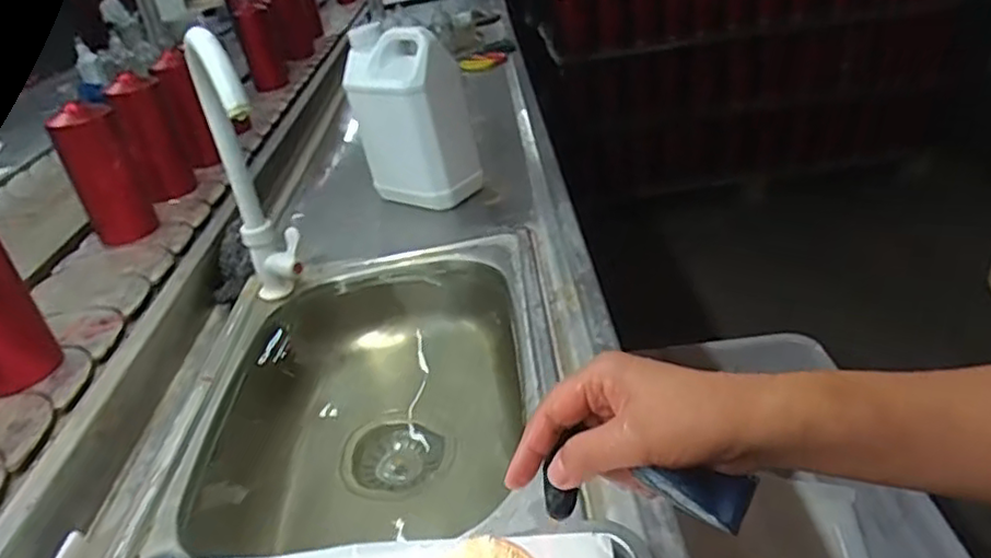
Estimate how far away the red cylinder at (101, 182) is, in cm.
96.1
